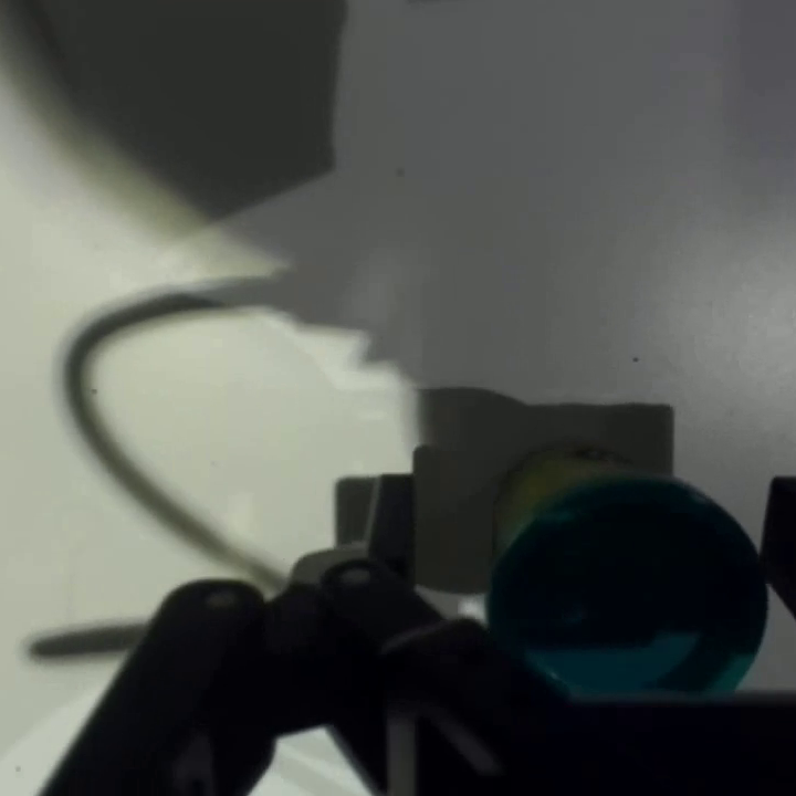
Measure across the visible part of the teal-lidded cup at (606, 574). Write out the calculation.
Actual size ≈ 5.1 cm
Edges: (493, 564), (765, 590)
Size in the image = √((765 - 493)² + (590 - 564)²) = 273 px
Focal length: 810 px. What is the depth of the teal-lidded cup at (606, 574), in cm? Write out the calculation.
Depth = focal length · actual size / size in the image = 810 · 5.1 / 273 = 15.1 cm
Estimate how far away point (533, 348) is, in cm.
19.1
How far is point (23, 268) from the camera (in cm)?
18.3
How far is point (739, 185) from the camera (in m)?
0.185
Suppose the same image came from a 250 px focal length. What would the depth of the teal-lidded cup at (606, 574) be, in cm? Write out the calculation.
Depth = focal length · actual size / size in the image = 250 · 5.1 / 273 = 4.7 cm
